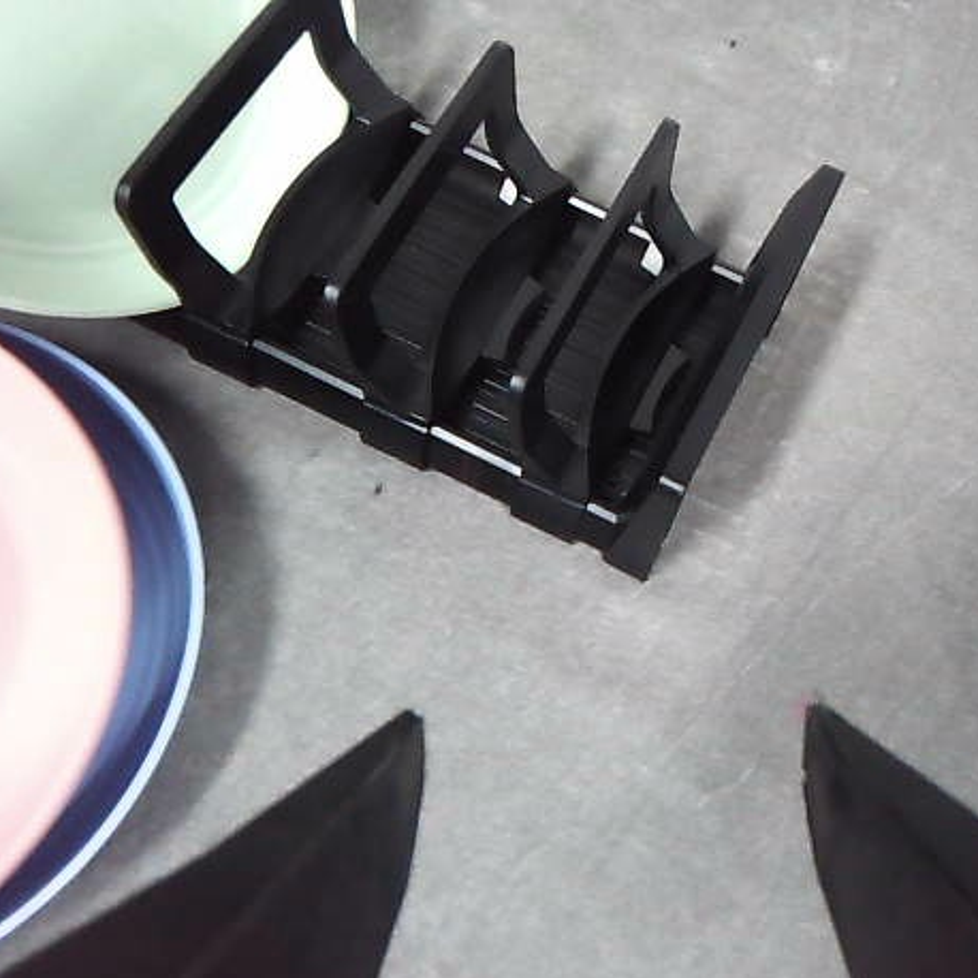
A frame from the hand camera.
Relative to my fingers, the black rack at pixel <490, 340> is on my left.
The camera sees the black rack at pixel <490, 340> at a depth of 0.33 m.
